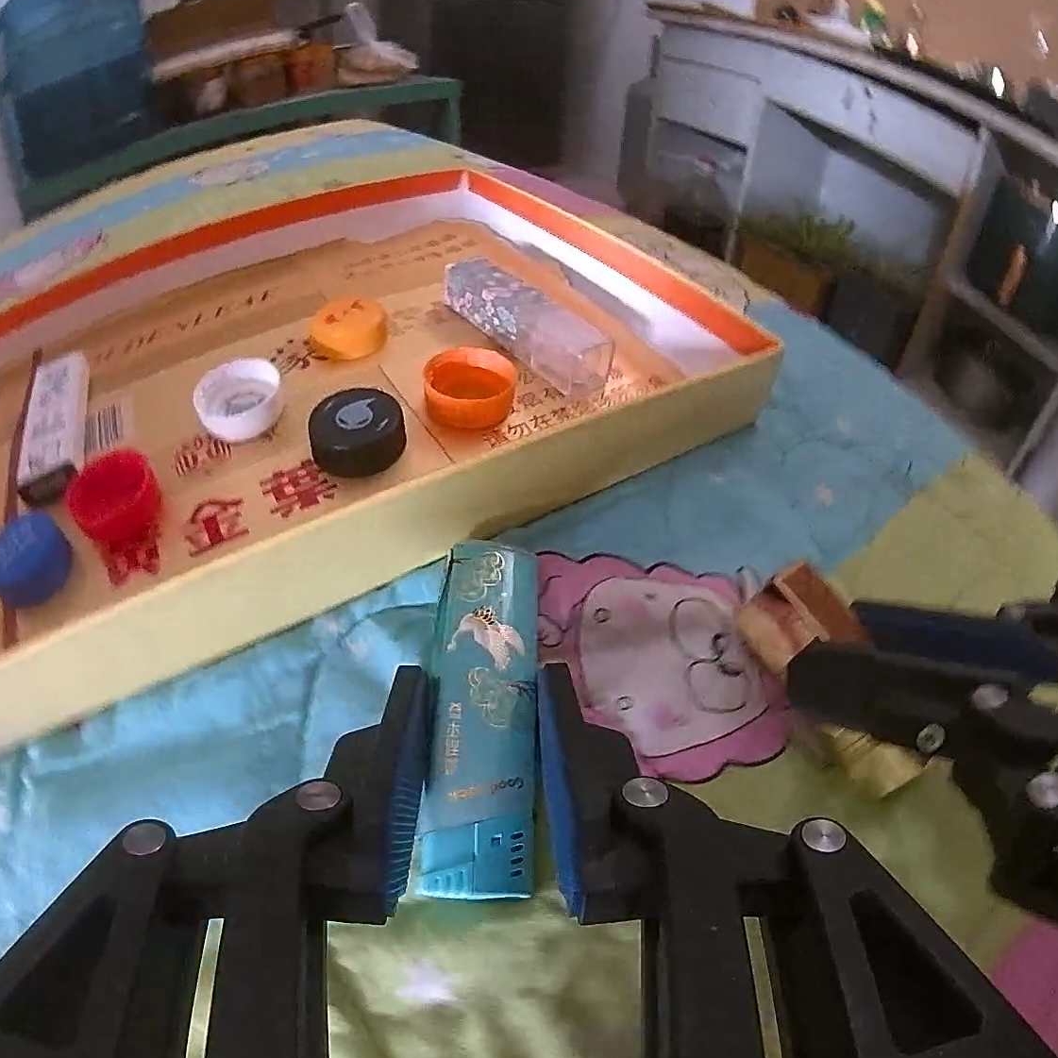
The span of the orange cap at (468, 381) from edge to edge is 3 centimetres.
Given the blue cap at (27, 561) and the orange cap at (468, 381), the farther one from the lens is the orange cap.
